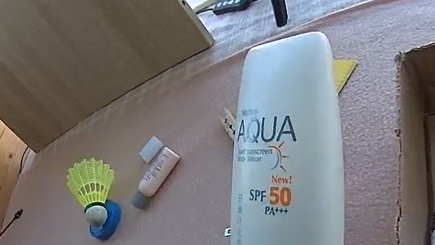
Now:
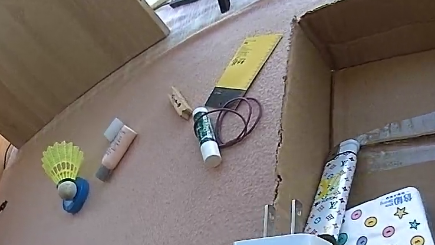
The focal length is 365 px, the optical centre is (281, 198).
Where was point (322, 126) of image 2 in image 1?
[423, 183]
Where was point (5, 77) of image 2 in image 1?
[25, 77]
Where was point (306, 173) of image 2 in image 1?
[416, 244]
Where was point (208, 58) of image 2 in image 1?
hidden
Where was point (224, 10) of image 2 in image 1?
[281, 24]
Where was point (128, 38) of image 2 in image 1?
[166, 44]
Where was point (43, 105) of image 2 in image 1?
[66, 110]
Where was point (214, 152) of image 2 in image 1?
hidden
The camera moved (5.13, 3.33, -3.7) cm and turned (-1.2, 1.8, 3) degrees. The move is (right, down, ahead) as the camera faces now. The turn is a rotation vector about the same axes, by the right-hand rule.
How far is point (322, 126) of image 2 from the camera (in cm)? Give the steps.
In image 1: (423, 183)
Lens distortion: too large to triangulate
Estimated depth ≈ 25.2 cm
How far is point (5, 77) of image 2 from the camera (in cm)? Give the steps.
In image 1: (25, 77)
Lens distortion: too large to triangulate
Estimated depth ≈ 54.8 cm
